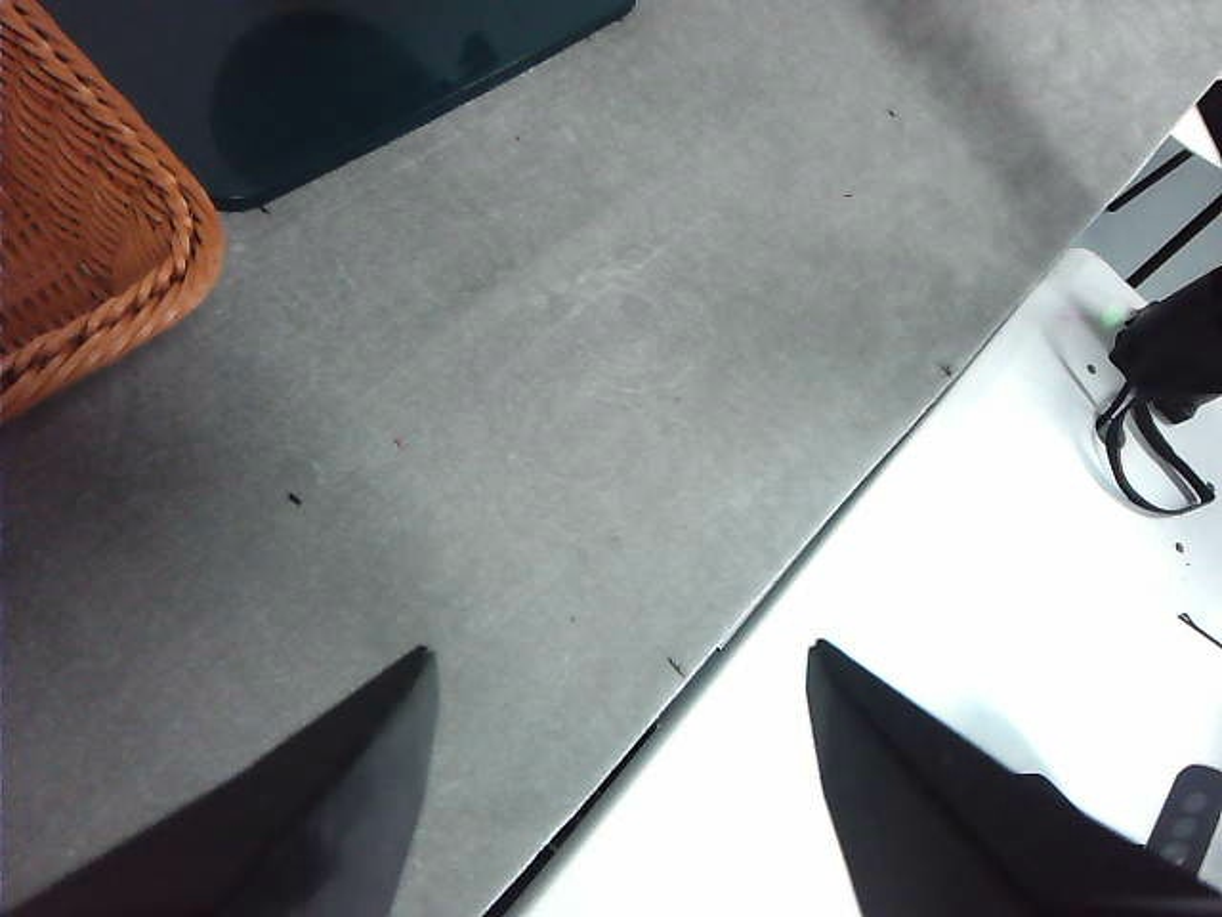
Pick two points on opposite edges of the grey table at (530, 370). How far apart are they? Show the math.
True span ≈ 25.5 cm
Edges: (318, 181), (770, 584)
Apparent span = √((770 − 318)² + (584 − 181)²) = 606 px
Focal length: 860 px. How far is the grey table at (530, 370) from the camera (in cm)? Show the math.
Distance from the camera = focal length × true span ÷ apparent span = 860 × 25.5 ÷ 606 = 36.2 cm
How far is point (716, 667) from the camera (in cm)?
35.2
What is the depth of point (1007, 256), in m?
0.492
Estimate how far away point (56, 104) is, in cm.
27.9
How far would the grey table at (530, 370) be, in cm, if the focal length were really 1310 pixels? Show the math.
Distance from the camera = focal length × true span ÷ apparent span = 1310 × 25.5 ÷ 606 = 55.1 cm
